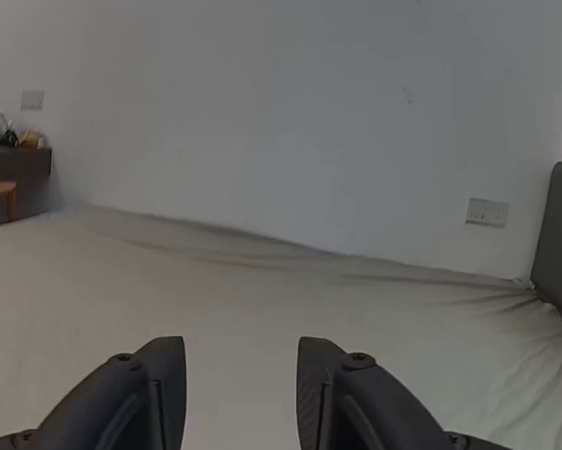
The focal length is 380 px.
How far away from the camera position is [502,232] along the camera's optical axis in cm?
134.6

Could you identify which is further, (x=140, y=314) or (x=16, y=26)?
(x=16, y=26)

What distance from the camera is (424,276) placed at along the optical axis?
51.54 inches

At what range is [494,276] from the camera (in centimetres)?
138.3

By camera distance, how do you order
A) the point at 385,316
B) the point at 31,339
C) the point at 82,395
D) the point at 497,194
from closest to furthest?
1. the point at 82,395
2. the point at 31,339
3. the point at 385,316
4. the point at 497,194

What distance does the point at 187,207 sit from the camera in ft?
5.073

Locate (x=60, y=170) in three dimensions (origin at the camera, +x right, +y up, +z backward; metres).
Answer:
(-1.093, 0.254, -1.631)

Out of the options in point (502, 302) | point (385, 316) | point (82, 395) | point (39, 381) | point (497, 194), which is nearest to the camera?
point (82, 395)

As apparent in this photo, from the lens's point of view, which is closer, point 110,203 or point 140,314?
point 140,314

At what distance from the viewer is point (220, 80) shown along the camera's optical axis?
141.7cm

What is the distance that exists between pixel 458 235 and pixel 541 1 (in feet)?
3.423

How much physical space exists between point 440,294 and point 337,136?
26.75 inches

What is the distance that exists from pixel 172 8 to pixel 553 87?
1.638m

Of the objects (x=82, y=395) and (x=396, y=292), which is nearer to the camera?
(x=82, y=395)

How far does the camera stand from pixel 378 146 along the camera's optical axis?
137.1 cm

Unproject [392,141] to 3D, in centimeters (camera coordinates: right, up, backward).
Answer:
(42.5, 30.7, -135.8)

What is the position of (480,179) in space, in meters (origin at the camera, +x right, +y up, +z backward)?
(0.776, 0.160, -1.326)

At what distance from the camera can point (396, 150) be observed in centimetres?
136.2

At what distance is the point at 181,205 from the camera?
155.0 cm

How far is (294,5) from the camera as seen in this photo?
130.7 centimetres

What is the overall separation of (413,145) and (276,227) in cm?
62.0

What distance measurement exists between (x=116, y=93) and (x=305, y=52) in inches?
33.98

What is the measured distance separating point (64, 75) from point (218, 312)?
145.9cm
